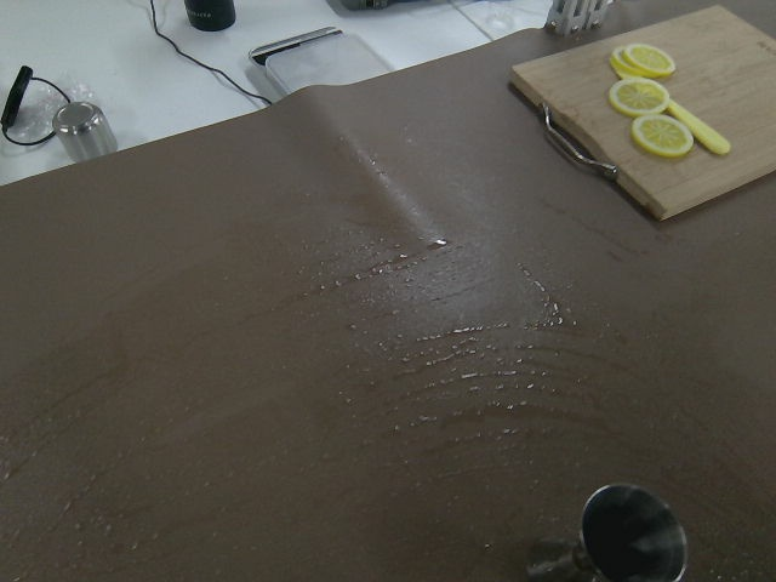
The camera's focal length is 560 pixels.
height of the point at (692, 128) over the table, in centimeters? 2.4
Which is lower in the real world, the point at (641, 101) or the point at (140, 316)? point at (140, 316)
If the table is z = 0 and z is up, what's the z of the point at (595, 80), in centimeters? 1.8
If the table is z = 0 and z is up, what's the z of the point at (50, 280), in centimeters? 0.0
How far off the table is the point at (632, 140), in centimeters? 1.8
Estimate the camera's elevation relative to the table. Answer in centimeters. 37.9
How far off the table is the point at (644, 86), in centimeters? 2.8
